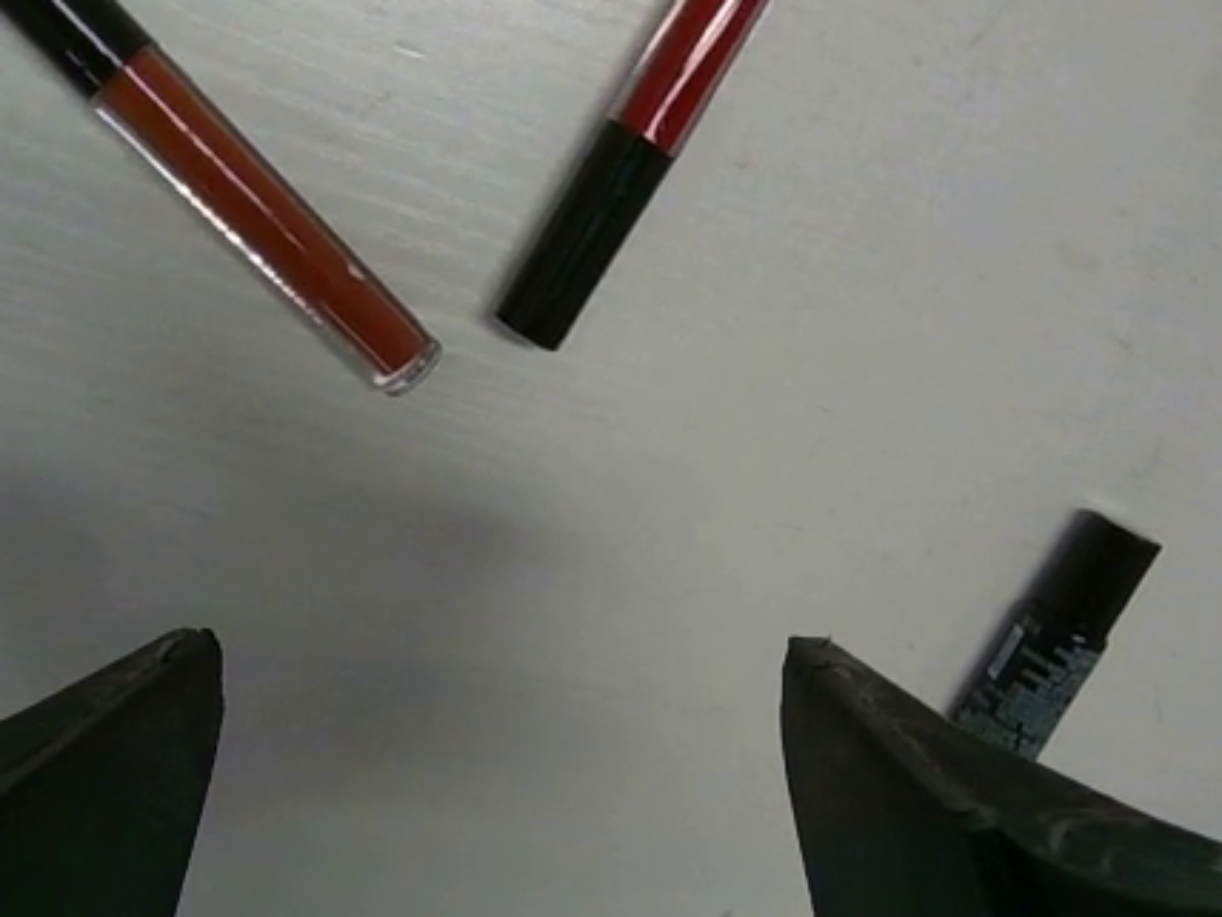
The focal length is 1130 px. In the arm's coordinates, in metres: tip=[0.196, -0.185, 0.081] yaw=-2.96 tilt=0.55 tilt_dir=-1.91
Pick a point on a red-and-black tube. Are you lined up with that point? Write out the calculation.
Red-and-black tube: pixel (686, 81)
Going straight down, the gripper lands at: (403, 479)
Gap right in the image ≈ 0.048 m
Gap up in the image ≈ 0.069 m
Image right, in the arm's axes = (cos(yaw), sin(yaw)) = (cos(-2.96), sin(-2.96)) = (-0.984, -0.181)
Image up, in the arm's axes = (-sin(yaw), cos(yaw)) = (0.181, -0.984)
Move = gap right * image right + gap up * image up = 0.048 * (-0.984, -0.181) + 0.069 * (0.181, -0.984) = (-0.035, -0.077) m
Goal = tip + move = (0.196, -0.185) + (-0.035, -0.077) = (0.161, -0.262) m
Distance to move = sqrt((-0.035)^2 + (-0.077)^2) = 0.085 m
Lined up (within 0.02 m)? 0.085 >= 0.02, so no
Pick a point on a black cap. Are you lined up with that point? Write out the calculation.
Black cap: pixel (49, 1)
Going straight down, the gripper lands at: (403, 479)
Gap right in the image ≈ -0.048 m
Gap up in the image ≈ 0.081 m
Image right, in the arm's axes = (cos(yaw), sin(yaw)) = (cos(-2.96), sin(-2.96)) = (-0.984, -0.181)
Image up, in the arm's axes = (-sin(yaw), cos(yaw)) = (0.181, -0.984)
Move = gap right * image right + gap up * image up = -0.048 * (-0.984, -0.181) + 0.081 * (0.181, -0.984) = (0.062, -0.071) m
Goal = tip + move = (0.196, -0.185) + (0.062, -0.071) = (0.258, -0.256) m
Distance to move = sqrt(0.062^2 + (-0.071)^2) = 0.094 m
Lined up (within 0.02 m)? 0.094 >= 0.02, so no
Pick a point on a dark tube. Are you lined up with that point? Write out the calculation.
Dark tube: pixel (1057, 635)
Going straight down, the gripper lands at: (403, 479)
Gap right in the image ≈ 0.141 m
Gap up in the image ≈ -0.046 m
Image right, in the arm's axes = (cos(yaw), sin(yaw)) = (cos(-2.96), sin(-2.96)) = (-0.984, -0.181)
Image up, in the arm's axes = (-sin(yaw), cos(yaw)) = (0.181, -0.984)
Move = gap right * image right + gap up * image up = 0.141 * (-0.984, -0.181) + (-0.046) * (0.181, -0.984) = (-0.147, 0.020) m
Goal = tip + move = (0.196, -0.185) + (-0.147, 0.020) = (0.049, -0.165) m
Distance to move = sqrt((-0.147)^2 + 0.020^2) = 0.148 m
Lined up (within 0.02 m)? 0.148 >= 0.02, so no
